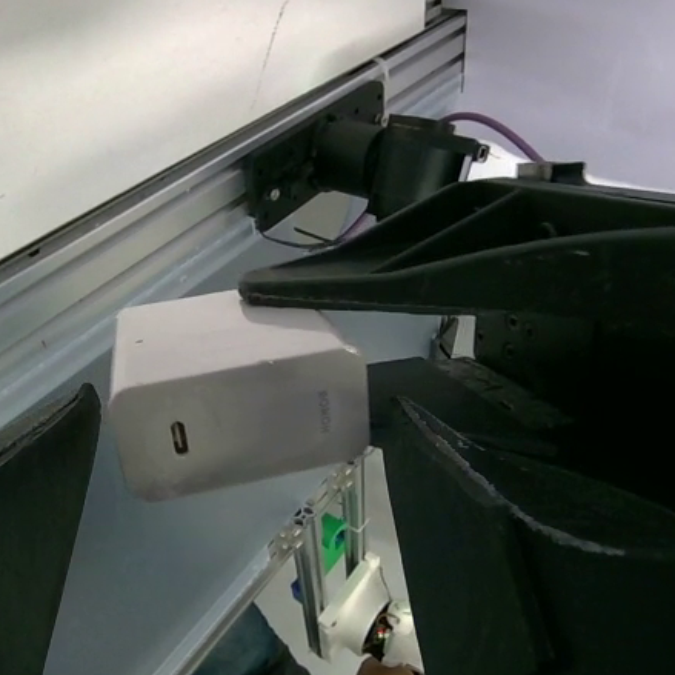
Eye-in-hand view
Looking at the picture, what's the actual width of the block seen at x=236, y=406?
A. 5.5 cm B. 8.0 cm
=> A.
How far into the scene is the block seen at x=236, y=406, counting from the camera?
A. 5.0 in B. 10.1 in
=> A.
